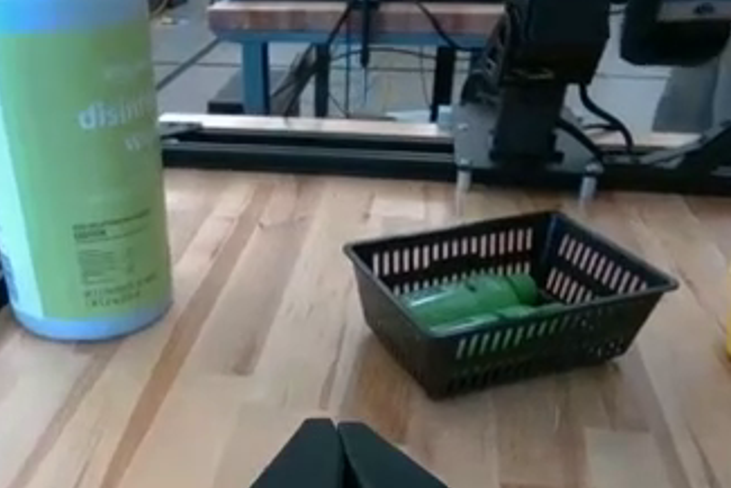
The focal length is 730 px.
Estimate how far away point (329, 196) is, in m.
0.658
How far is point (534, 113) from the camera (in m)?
0.640
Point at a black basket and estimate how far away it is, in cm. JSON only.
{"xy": [450, 367], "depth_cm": 38.1}
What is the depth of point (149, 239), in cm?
44.6
